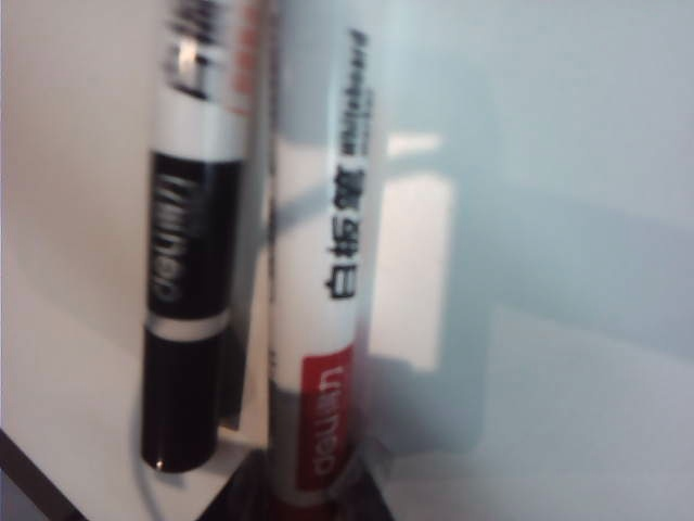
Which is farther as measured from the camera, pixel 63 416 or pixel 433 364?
pixel 63 416

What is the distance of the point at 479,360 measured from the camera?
87mm

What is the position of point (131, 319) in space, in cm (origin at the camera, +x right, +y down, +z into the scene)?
(-4.9, 1.3, 10.9)

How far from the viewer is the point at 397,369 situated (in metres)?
0.092

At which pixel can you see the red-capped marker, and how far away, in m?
(320,282), 0.075 m

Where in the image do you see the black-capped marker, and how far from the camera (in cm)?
[193,272], 8.0 cm

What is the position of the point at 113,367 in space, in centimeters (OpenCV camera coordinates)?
(-5.6, 2.5, 11.5)

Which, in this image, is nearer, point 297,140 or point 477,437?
point 297,140

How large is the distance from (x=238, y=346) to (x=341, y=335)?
0.031m

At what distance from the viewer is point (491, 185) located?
7.8cm

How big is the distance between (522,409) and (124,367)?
0.087m

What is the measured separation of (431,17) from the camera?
0.239 feet

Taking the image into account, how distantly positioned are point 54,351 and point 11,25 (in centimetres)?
7.2

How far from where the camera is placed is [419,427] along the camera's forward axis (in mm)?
94

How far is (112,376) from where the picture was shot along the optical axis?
0.116m

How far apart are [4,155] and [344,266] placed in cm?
8.0

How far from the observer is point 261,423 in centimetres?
10.6

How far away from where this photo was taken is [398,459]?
9.8 cm

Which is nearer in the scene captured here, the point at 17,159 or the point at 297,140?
the point at 297,140
